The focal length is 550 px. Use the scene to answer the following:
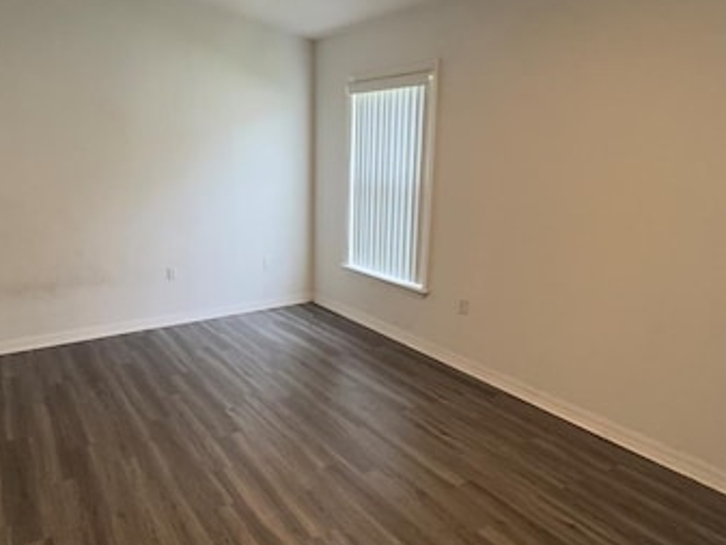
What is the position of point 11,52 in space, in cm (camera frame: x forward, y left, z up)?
(328, 232, 146)

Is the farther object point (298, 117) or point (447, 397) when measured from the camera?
point (298, 117)

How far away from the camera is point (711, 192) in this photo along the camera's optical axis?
8.64ft

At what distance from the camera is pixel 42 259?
3.66 meters

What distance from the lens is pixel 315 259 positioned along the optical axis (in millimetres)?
5177

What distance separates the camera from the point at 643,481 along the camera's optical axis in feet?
8.98

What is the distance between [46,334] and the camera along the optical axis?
3.78 m

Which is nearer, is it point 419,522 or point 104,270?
point 419,522

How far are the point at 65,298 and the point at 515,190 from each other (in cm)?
318

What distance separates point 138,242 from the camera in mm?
4080

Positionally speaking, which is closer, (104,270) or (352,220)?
(104,270)

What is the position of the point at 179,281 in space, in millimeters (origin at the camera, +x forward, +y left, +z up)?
(4367, 1537, -71)

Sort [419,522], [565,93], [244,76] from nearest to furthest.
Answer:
1. [419,522]
2. [565,93]
3. [244,76]

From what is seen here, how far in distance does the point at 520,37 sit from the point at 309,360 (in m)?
2.32

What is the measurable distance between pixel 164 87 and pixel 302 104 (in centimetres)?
125

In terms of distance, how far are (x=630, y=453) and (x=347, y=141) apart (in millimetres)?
2871

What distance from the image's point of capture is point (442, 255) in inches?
152

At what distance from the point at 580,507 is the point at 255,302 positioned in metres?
3.11

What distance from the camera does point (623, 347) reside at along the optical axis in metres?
3.02

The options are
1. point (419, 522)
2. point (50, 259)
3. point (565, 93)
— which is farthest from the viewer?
point (50, 259)

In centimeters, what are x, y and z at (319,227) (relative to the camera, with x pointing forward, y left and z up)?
(506, 44, 41)

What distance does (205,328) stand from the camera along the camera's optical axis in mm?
4350

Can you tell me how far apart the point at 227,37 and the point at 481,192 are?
7.67 feet
